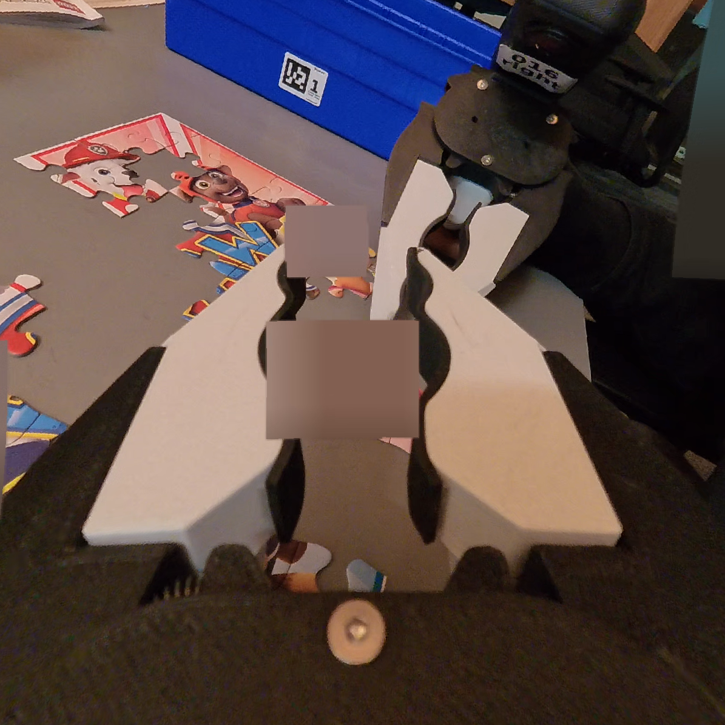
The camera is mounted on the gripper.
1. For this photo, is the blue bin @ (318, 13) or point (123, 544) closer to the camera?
point (123, 544)
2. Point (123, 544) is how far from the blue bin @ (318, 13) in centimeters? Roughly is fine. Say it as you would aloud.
forty centimetres
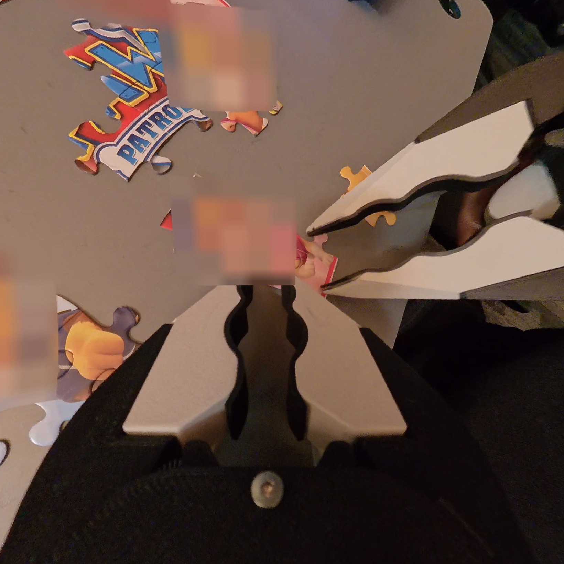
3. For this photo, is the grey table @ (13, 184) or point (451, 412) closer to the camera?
point (451, 412)
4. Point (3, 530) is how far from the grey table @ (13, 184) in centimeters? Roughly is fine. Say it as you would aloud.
fourteen centimetres
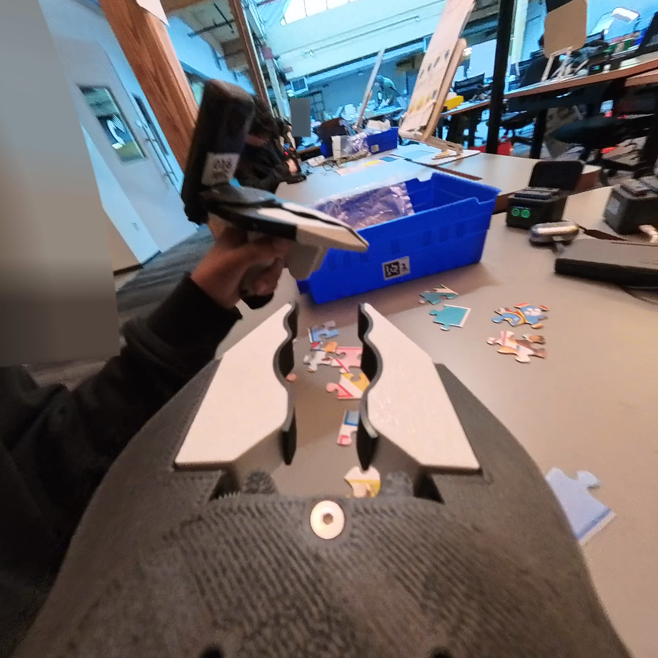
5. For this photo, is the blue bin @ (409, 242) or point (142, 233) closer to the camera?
the blue bin @ (409, 242)
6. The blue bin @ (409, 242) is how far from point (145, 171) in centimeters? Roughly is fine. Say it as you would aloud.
five hundred twelve centimetres
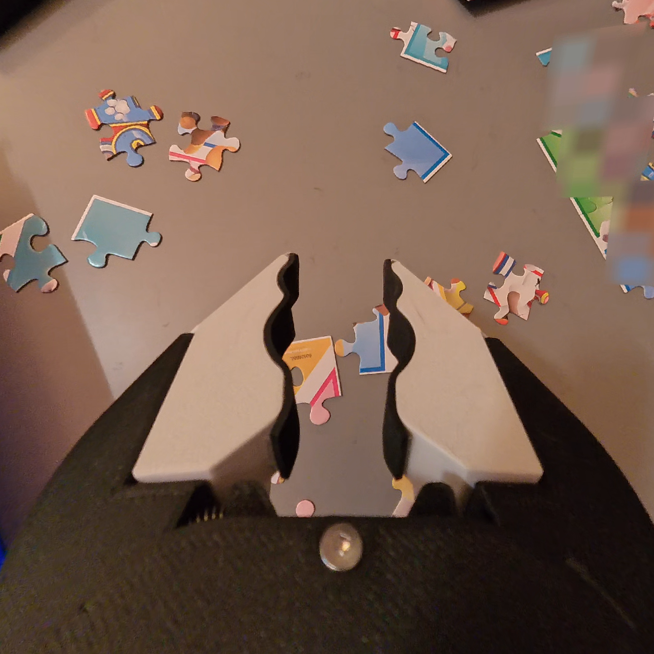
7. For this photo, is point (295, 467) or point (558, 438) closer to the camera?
point (558, 438)
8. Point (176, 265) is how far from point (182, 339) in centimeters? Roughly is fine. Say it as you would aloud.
sixteen centimetres
